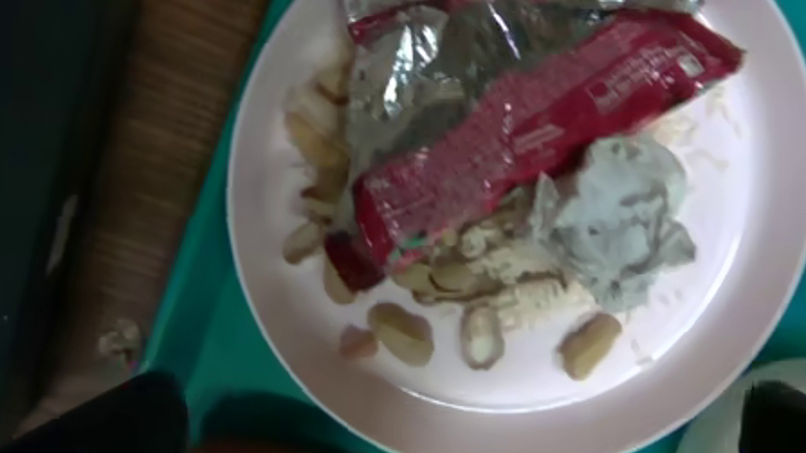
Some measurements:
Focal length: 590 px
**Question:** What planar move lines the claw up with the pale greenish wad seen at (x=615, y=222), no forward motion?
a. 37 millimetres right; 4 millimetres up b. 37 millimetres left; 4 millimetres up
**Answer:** a

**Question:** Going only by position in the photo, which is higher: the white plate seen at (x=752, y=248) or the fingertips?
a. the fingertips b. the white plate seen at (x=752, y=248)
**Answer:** b

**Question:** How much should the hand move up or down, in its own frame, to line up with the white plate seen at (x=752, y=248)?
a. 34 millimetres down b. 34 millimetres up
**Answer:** a

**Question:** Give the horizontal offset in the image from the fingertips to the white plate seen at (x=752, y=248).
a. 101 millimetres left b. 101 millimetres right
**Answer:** b

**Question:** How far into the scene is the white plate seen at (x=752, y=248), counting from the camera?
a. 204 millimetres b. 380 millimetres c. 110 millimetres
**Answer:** a

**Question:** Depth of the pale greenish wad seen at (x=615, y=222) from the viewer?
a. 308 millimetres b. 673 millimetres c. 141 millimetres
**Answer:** c

